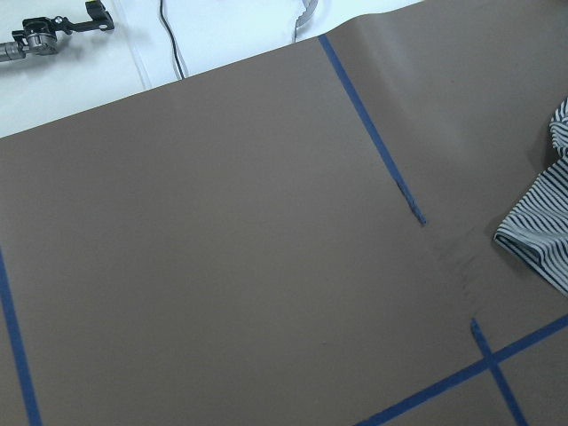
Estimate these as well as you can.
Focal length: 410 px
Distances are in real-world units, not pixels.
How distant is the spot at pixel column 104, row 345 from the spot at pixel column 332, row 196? 0.268 m.
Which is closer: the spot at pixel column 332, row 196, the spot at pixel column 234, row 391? The spot at pixel column 234, row 391.
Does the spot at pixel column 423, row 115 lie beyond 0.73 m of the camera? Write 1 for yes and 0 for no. 0
